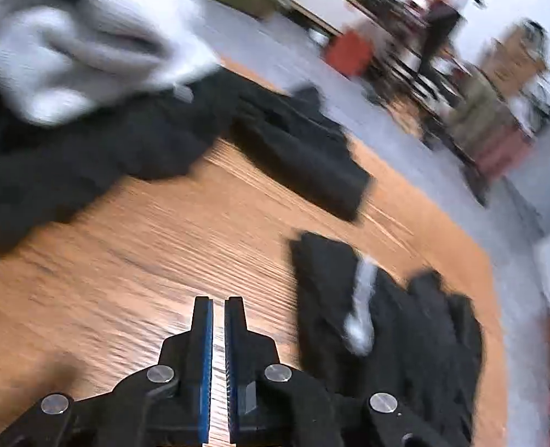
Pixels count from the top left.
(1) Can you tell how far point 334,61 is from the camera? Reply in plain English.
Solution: Approximately 187.8 cm.
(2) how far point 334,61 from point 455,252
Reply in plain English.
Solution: The distance is about 167.4 cm.
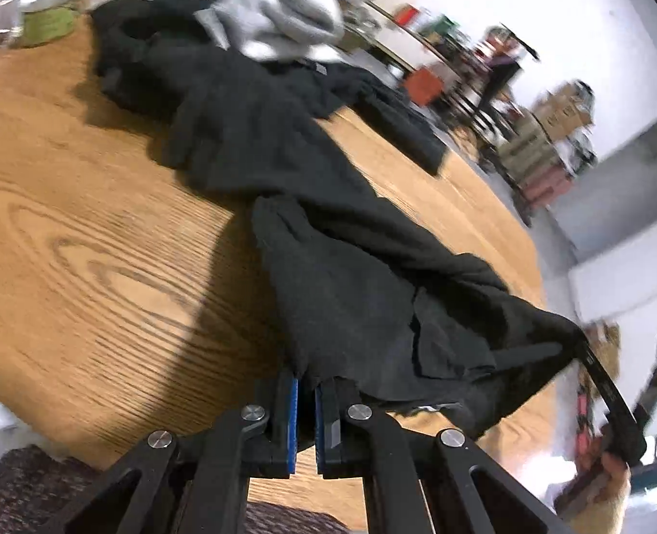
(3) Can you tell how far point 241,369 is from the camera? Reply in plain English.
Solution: Approximately 18.0 cm.
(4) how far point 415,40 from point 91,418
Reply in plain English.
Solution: The distance is about 255.9 cm.
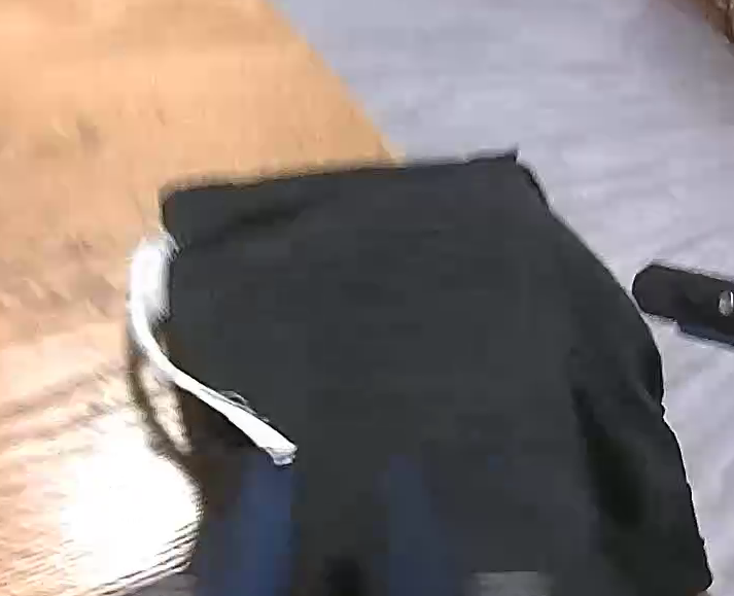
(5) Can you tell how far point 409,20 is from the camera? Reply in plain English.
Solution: Approximately 141.1 cm.
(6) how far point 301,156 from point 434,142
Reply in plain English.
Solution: The distance is about 83.5 cm.
